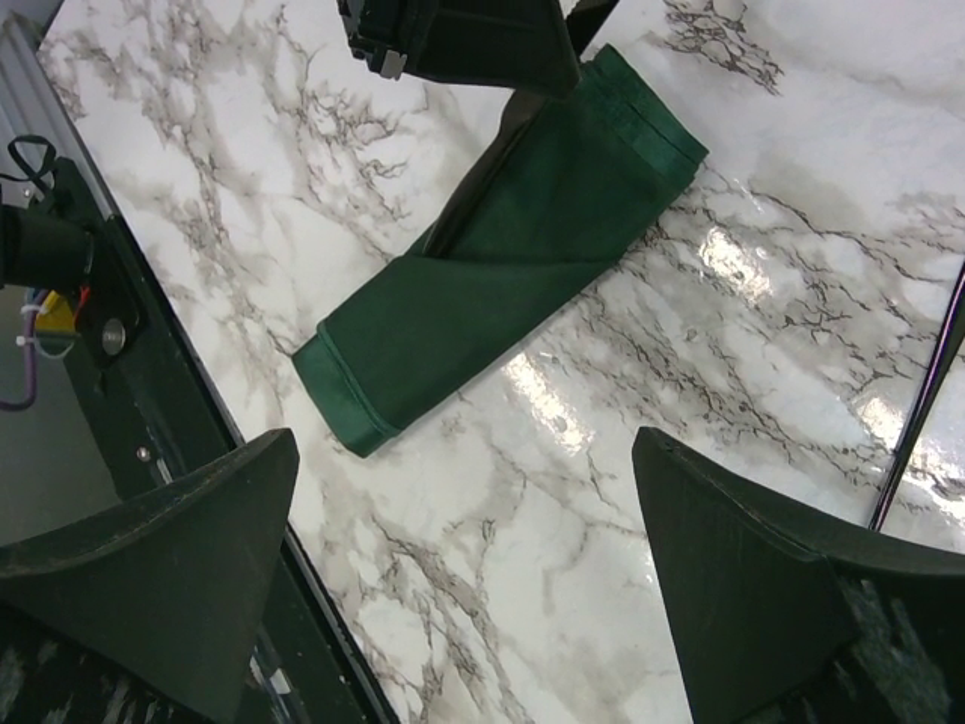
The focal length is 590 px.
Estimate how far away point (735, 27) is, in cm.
28.1
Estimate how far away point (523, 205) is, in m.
0.300
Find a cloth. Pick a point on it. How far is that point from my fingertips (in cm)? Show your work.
Where the fingertips would meet: at (462, 443), depth ≈ 14.9 cm
Cloth: at (575, 177), depth ≈ 28.7 cm
Forward = object depth - fingertip depth = 28.7 - 14.9 = 13.8 cm
Right of the fingertips ≈ 4.9 cm
Down from the fingertips ≈ -11.1 cm
Straight-line distance = √(forward² + right² + down²) = √(13.8² + 4.9² + (-11.1)²) = 18.4 cm
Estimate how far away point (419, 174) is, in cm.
35.9
